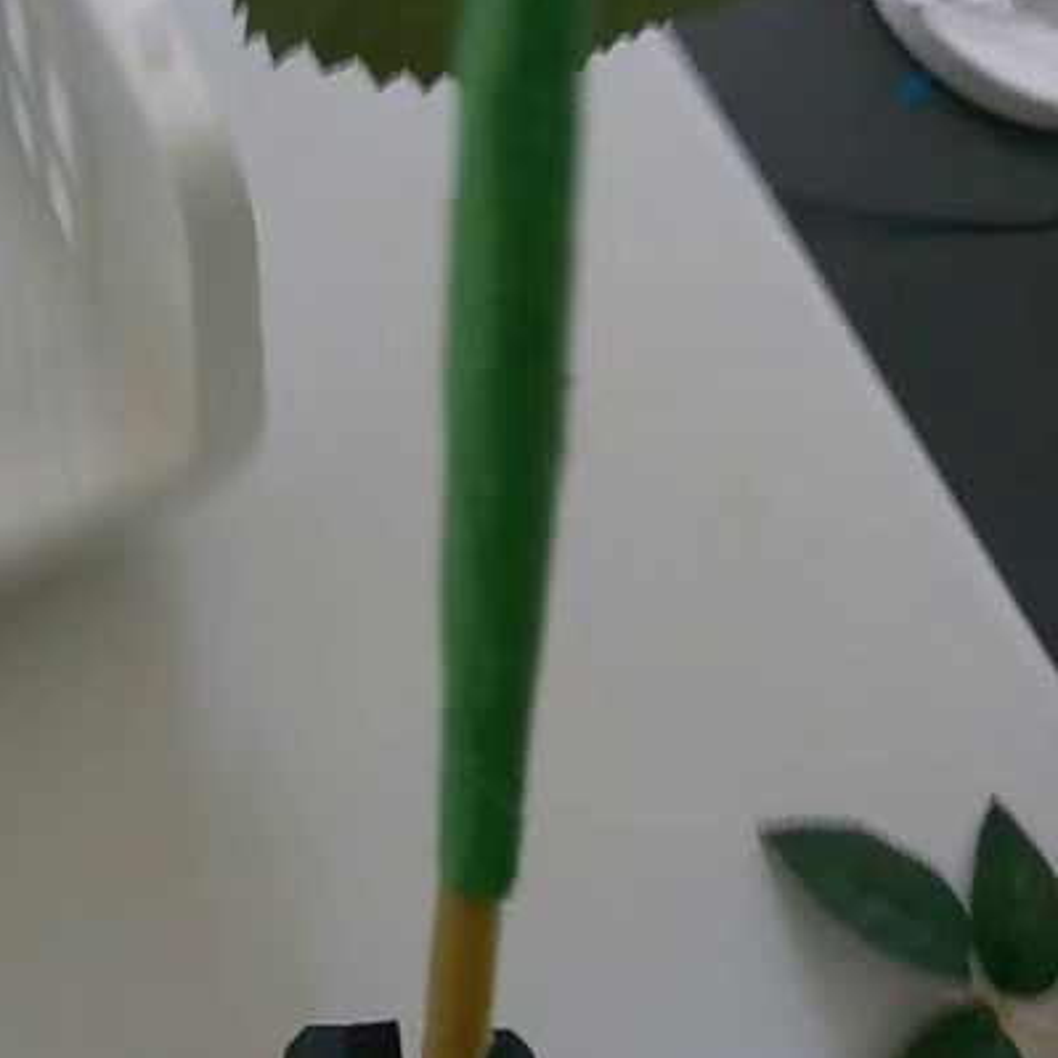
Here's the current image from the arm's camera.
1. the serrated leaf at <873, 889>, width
Approximately 3.0 cm.
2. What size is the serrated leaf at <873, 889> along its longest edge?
My estimate is 6.9 cm.
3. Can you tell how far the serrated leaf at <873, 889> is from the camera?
About 32.6 cm from the camera.
